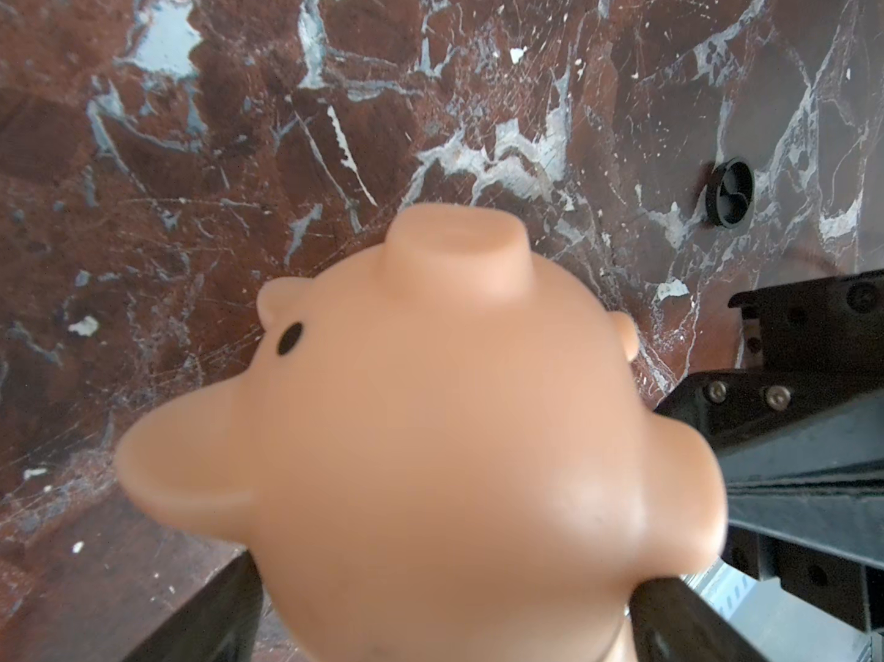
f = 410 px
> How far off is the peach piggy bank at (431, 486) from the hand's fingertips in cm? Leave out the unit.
4.1
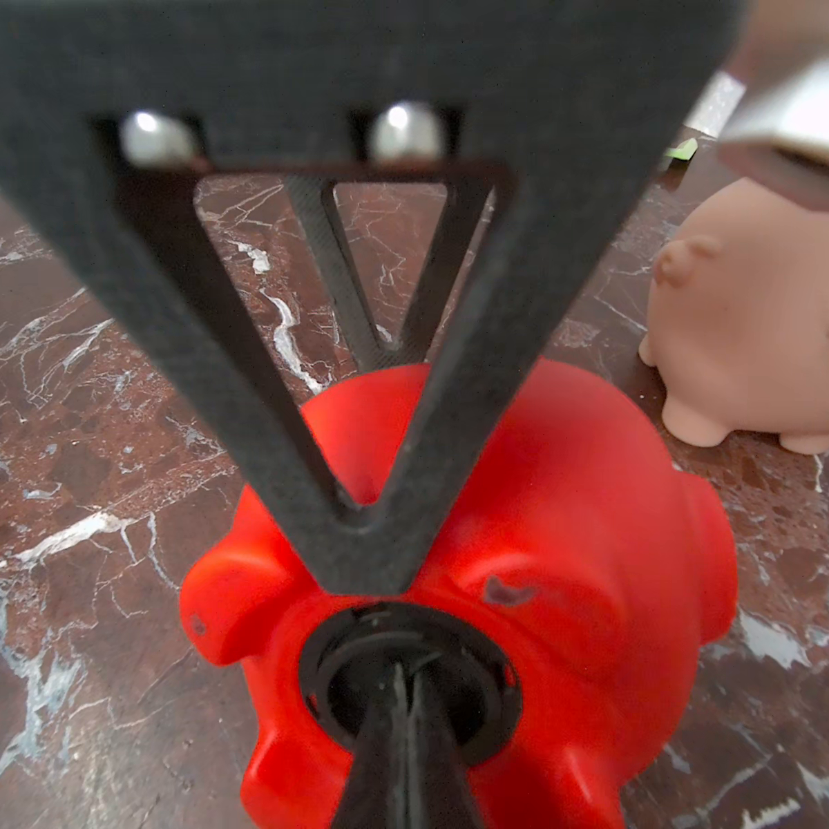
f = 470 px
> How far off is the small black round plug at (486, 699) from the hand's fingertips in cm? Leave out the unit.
1.8
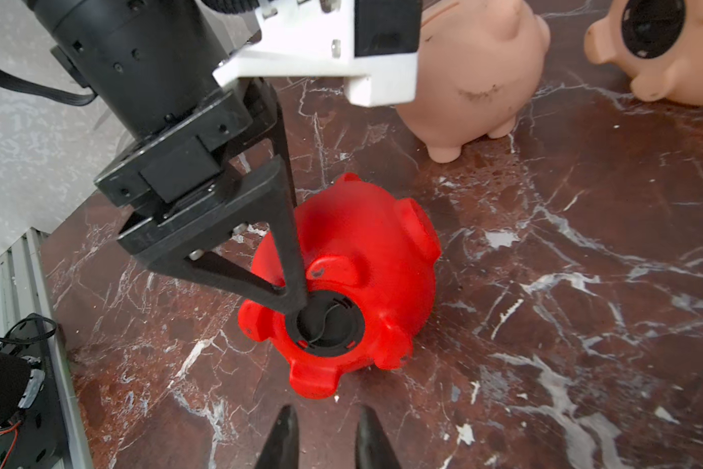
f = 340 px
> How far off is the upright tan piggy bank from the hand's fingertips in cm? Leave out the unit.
23.4
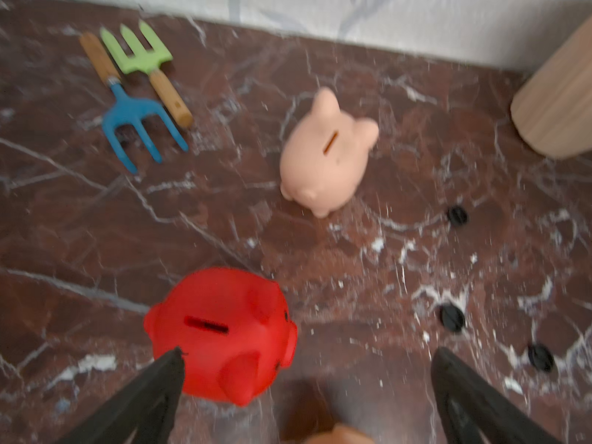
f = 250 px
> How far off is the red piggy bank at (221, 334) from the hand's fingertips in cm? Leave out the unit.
10.7
